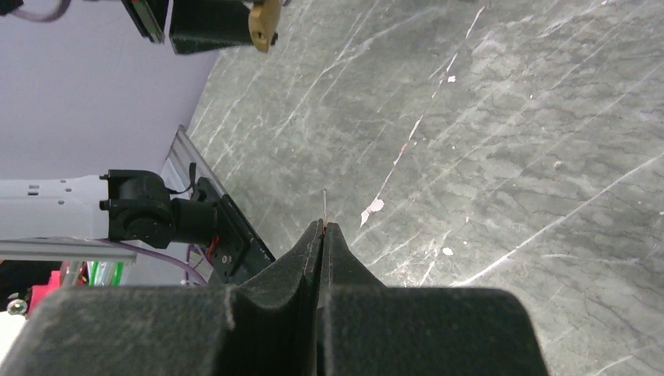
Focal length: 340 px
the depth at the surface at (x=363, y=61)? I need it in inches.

14.3 inches

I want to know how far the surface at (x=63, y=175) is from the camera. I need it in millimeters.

627 millimeters

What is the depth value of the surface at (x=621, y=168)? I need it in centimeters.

19.5 centimeters

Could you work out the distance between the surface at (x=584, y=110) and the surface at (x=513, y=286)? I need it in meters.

0.121 meters

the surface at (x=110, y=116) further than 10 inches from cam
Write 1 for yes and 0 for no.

1

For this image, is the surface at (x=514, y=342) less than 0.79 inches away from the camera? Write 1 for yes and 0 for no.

0

